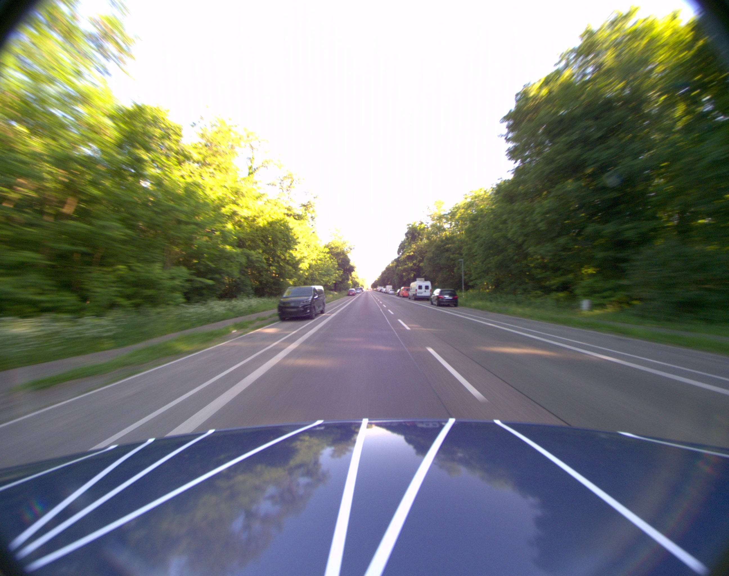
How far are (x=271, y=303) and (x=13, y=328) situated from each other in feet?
58.2

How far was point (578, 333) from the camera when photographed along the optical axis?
30.8 feet

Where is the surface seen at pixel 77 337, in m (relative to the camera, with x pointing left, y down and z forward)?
(8.80, 1.41, 7.82)

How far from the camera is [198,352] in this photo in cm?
795

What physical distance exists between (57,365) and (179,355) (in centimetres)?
308

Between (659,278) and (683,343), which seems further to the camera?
(659,278)

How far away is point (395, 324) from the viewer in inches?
456

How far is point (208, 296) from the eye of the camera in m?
17.5

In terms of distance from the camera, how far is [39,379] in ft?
19.3

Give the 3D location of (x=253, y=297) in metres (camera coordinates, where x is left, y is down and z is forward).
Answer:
(10.55, 0.68, 24.06)

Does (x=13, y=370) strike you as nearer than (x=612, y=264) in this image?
Yes

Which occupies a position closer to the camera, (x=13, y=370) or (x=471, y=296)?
(x=13, y=370)

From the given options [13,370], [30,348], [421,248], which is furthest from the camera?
[421,248]

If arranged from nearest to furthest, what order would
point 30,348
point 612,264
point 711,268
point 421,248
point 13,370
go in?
point 13,370, point 30,348, point 711,268, point 612,264, point 421,248

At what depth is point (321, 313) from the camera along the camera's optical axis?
1706cm

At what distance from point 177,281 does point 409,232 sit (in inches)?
2491

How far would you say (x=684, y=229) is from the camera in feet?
43.3

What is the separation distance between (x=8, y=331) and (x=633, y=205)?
25.7 m

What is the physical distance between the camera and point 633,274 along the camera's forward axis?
12.4 meters

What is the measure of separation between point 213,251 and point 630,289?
25.1 metres

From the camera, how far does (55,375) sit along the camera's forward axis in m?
6.18

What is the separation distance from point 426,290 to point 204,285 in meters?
24.5

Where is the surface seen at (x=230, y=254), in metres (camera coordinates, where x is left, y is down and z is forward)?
(9.82, -2.60, 18.53)
